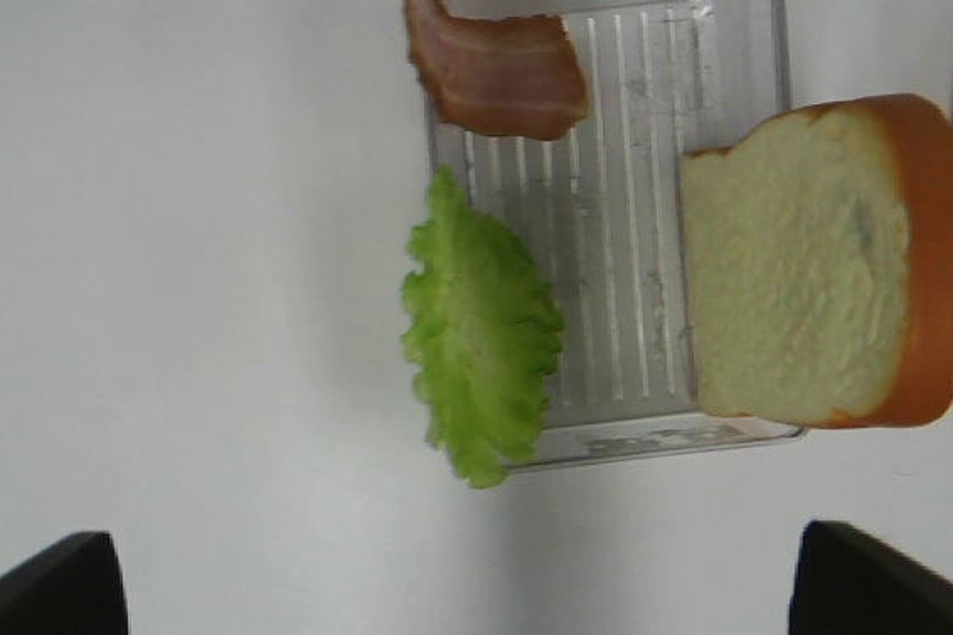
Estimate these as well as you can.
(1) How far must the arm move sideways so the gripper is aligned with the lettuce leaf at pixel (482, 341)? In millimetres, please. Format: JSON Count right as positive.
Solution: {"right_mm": 13}
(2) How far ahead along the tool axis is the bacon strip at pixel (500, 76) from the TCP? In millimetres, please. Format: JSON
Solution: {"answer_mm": 261}
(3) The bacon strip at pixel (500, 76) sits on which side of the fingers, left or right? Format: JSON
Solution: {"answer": "right"}
